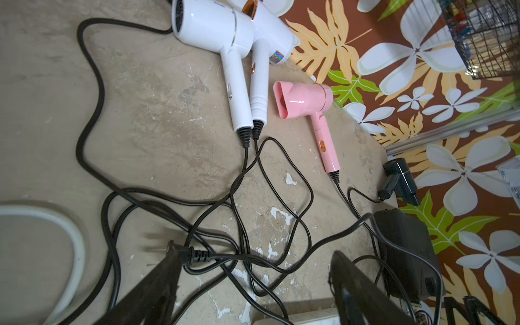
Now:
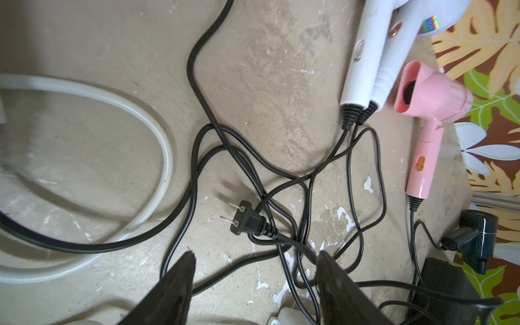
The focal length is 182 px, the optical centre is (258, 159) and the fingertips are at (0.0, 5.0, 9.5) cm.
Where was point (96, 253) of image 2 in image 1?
out of view
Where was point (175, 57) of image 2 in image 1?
[63, 153]
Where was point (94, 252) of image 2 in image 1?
out of view
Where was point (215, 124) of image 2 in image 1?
[119, 190]
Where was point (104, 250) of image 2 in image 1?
out of view
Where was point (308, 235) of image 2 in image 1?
[250, 244]
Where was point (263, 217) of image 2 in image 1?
[191, 247]
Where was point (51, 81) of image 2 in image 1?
out of view
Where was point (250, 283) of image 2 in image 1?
[209, 316]
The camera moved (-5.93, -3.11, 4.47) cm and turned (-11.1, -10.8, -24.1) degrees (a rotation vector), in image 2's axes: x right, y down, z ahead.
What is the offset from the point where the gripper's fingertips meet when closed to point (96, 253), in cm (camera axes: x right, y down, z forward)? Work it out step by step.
In image 1: out of view, so can't triangulate
Depth ≈ 11.4 cm
Right of the camera ≈ -10.1 cm
Down from the camera ≈ 5.5 cm
From the fingertips = (right, down, depth) − fingertips = (-10.1, 5.5, 11.4) − (0.0, 5.0, 9.5) = (-10.1, 0.5, 1.9) cm
Is that point where the fingertips would close? no
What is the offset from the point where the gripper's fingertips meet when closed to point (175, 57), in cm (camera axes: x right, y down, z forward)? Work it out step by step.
In image 1: (63, 153)
Lens distortion: small
Without the rotation = (63, 153) rotated by (11.1, 10.8, 24.1) degrees = (139, 56)
Disparity in x = 139 − 175 = -36 px
Pixels from centre = 139 − 258 = -119 px
Depth = (focal length × move right − pixels from centre × move ahead) / disparity = (182 × (-5.93) − (-119) × 4.47) / (-36) = (-1079.26 − (-531.93)) / (-36) = -547.33 / (-36) = 15.2 cm
Right of the camera ≈ -6.9 cm
Down from the camera ≈ -8.0 cm
From the fingertips = (right, down, depth) − fingertips = (-6.9, -8.0, 15.2) − (0.0, 5.0, 9.5) = (-6.9, -13.0, 5.7) cm
Is that point where the fingertips would close? no
